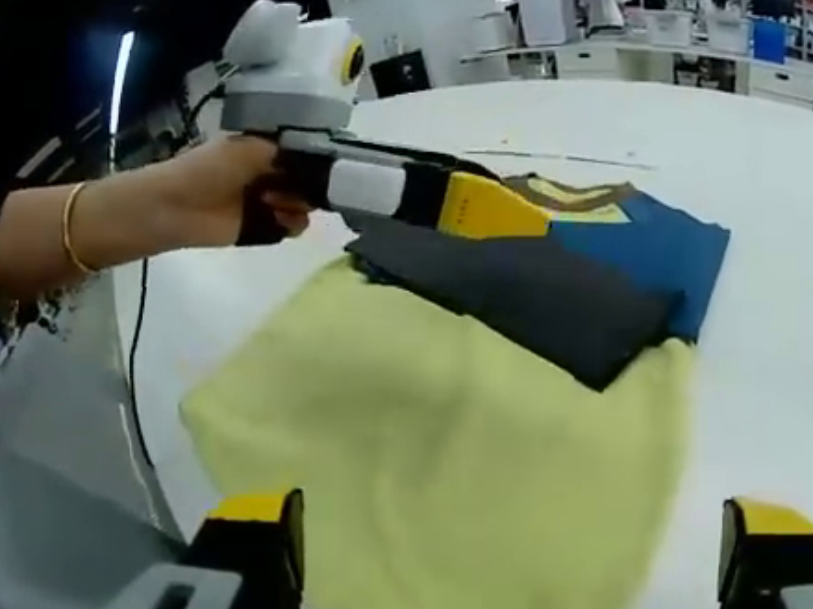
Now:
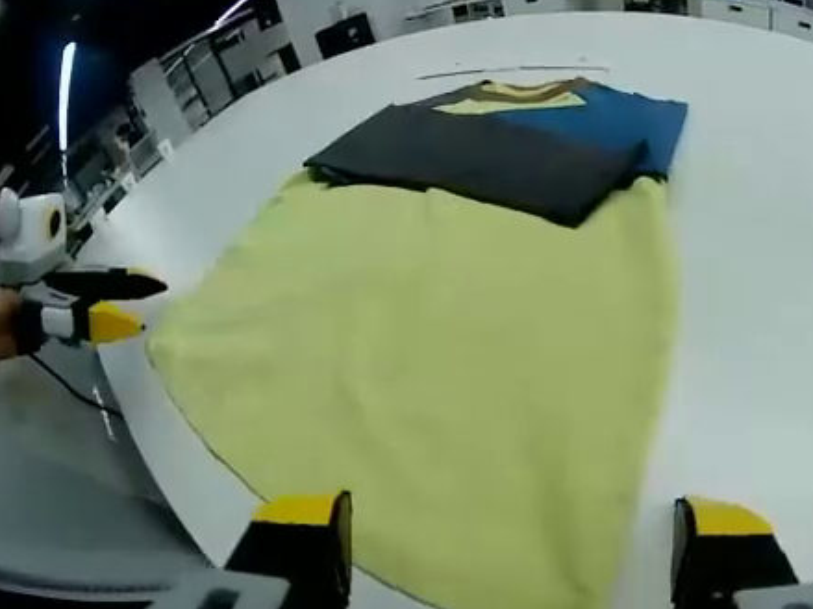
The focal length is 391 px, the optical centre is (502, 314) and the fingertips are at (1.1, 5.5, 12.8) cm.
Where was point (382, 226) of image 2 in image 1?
[415, 348]
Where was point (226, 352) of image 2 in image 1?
[260, 444]
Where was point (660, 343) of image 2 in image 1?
[657, 521]
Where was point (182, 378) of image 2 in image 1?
[215, 456]
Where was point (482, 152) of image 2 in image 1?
[520, 280]
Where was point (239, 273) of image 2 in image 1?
[274, 357]
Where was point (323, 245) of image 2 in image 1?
[358, 355]
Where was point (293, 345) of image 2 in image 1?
[325, 459]
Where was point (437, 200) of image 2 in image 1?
[471, 331]
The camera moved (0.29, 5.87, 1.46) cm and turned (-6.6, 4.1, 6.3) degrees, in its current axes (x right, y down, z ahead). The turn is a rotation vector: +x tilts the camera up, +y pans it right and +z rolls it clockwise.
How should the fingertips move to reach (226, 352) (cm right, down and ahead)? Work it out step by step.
In image 1: (260, 444)
Lens distortion: too large to triangulate
Depth by eye ≈ 20.3 cm
Right of the camera ≈ -17.5 cm
Down from the camera ≈ 2.4 cm
Offset = (right, down, depth) - fingertips = (-17.5, 2.4, 20.3) - (1.1, 5.5, 12.8) = (-18.6, -3.1, 7.5) cm
Between the fingers? no
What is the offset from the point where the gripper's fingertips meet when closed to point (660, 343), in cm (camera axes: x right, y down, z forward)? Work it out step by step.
In image 1: (657, 521)
Lens distortion: too large to triangulate
Depth by eye ≈ 15.0 cm
Right of the camera ≈ 6.4 cm
Down from the camera ≈ 1.2 cm
Offset = (right, down, depth) - fingertips = (6.4, 1.2, 15.0) - (1.1, 5.5, 12.8) = (5.3, -4.3, 2.2) cm
Between the fingers? no
